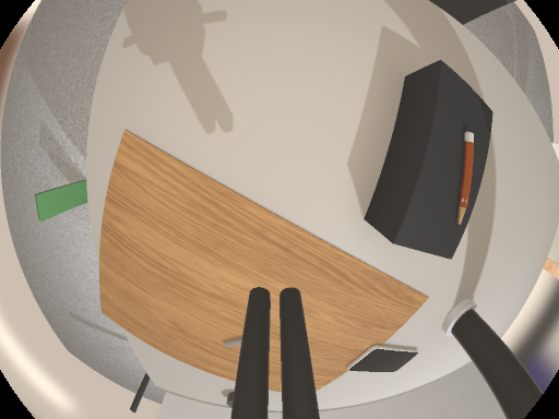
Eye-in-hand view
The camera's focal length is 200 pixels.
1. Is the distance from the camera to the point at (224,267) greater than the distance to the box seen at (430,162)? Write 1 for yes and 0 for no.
1
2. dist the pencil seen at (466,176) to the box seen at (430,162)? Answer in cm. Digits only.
4.4
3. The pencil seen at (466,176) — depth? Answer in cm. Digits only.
11.5
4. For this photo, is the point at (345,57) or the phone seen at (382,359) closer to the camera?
point at (345,57)
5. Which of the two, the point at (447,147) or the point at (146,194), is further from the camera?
point at (146,194)
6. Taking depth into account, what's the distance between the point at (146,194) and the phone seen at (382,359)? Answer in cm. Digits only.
45.2
